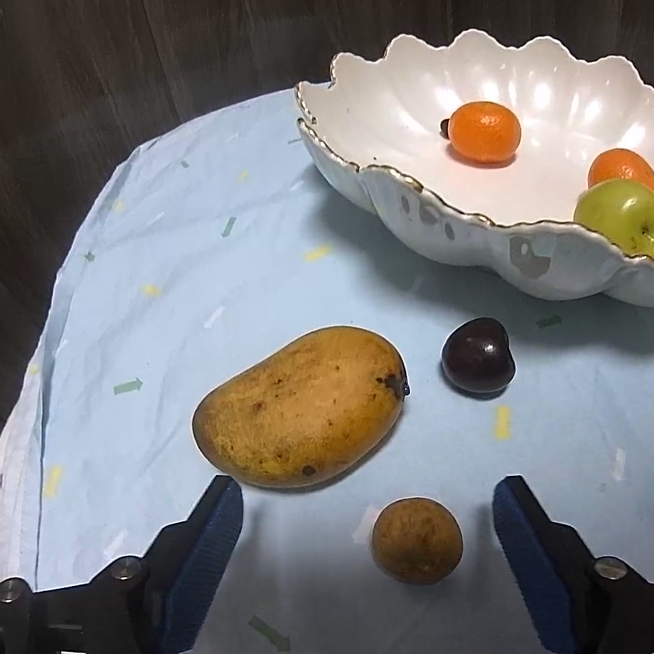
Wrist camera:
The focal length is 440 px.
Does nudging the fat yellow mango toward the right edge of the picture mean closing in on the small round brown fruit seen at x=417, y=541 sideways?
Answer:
yes
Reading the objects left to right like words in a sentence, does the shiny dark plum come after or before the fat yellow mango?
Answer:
after
